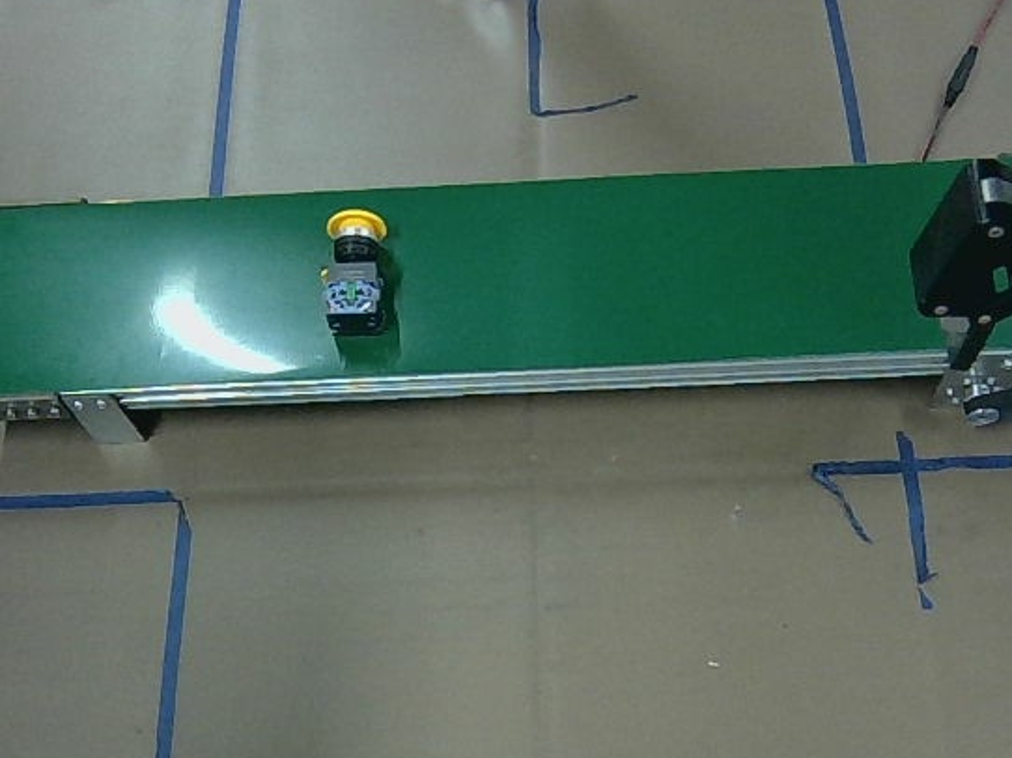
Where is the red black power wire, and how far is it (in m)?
(960, 77), 1.003 m
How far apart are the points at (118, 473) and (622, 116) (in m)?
0.465
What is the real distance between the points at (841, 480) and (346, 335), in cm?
34.2
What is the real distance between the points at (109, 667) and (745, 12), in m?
0.701
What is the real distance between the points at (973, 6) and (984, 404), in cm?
37.6
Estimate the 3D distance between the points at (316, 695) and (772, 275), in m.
0.405
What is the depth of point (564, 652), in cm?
83.3
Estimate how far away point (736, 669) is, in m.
0.827
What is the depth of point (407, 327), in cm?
86.3
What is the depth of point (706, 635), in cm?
83.5
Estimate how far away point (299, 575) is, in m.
0.869
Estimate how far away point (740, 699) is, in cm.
81.8
